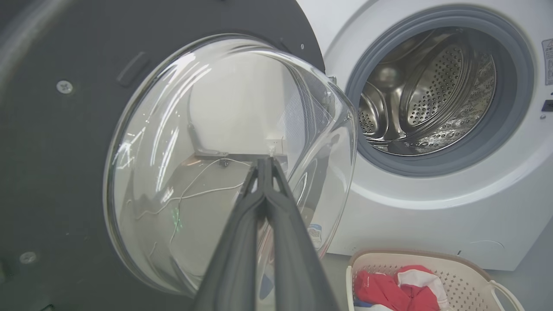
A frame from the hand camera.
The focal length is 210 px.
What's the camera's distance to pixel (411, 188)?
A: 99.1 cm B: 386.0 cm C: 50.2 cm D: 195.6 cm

C

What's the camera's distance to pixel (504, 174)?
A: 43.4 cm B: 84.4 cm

A

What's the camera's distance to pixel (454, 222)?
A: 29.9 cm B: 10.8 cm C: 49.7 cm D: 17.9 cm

C

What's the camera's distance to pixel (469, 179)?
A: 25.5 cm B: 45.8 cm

B

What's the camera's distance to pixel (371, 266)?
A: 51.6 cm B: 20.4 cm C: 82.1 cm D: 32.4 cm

A

